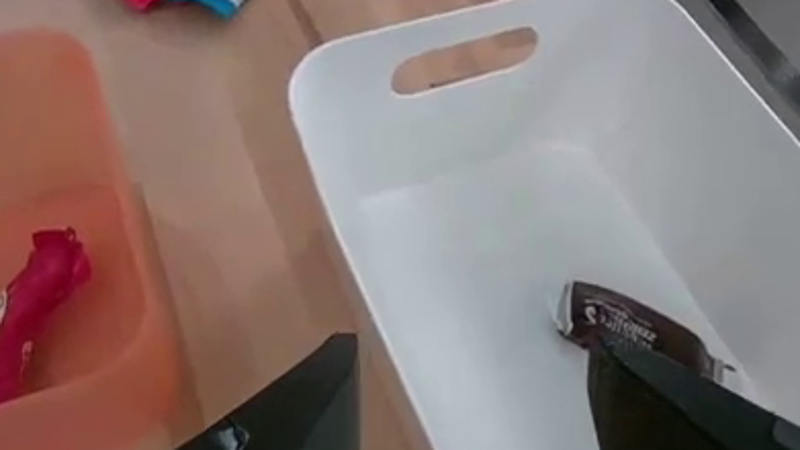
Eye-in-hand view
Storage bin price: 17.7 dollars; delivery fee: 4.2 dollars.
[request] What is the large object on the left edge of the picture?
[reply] An orange plastic bin.
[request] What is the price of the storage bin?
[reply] The storage bin costs 17.7 dollars.
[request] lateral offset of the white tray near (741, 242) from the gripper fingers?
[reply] Should be 9.6 centimeters right.
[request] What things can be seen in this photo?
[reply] A white bin holding a dark brown packet, an orange bin holding a pinkish-red item, a bit of something red and blue, and black gripper fingers on a wood-look surface.
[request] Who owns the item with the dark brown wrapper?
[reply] Can't tell from the photo.
